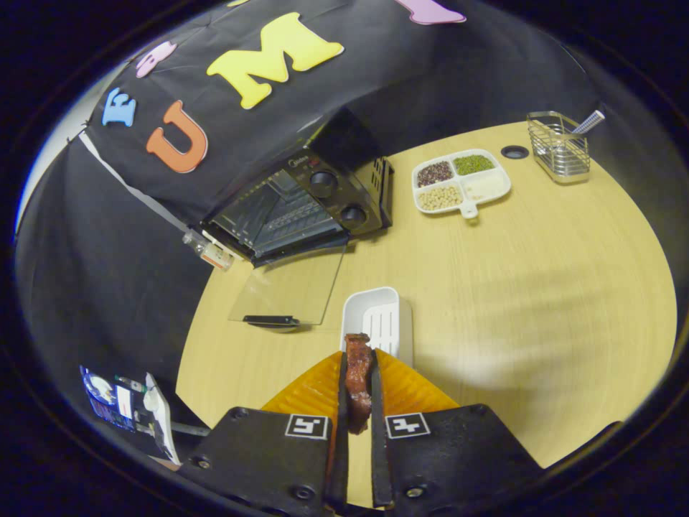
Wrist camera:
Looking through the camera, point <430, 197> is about 0.344 m away.
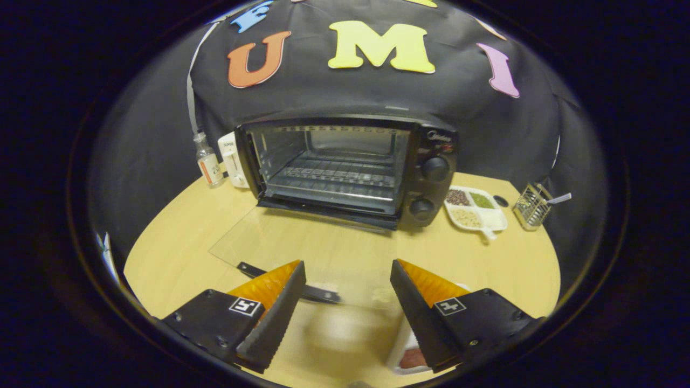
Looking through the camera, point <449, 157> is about 0.189 m away.
